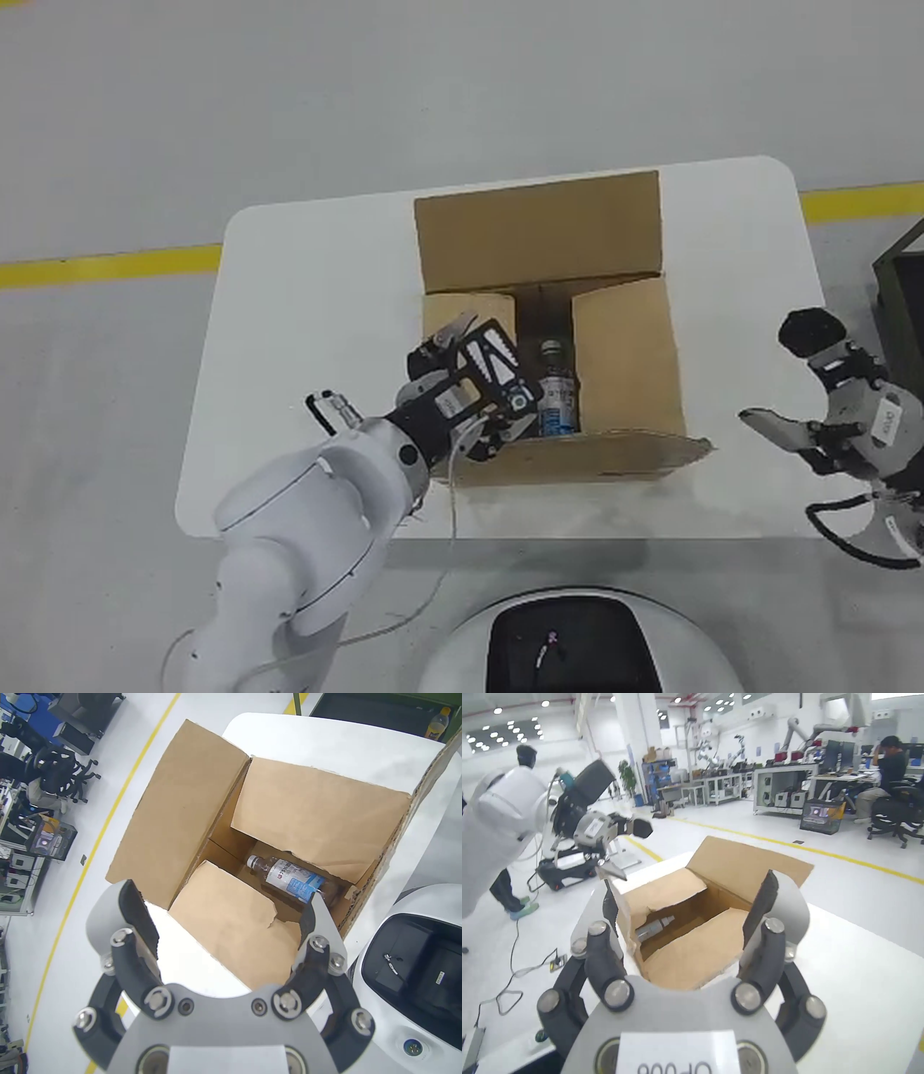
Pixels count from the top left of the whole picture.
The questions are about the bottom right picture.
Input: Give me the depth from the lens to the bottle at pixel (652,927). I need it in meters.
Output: About 0.49 m.
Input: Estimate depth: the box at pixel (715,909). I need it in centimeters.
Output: About 46 cm.
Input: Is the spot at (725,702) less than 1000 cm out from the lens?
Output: Yes.
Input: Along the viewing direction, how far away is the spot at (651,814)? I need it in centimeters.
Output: About 508 cm.
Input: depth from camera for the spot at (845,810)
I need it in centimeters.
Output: About 291 cm.
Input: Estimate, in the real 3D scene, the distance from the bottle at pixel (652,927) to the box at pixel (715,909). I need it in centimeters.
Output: About 18 cm.
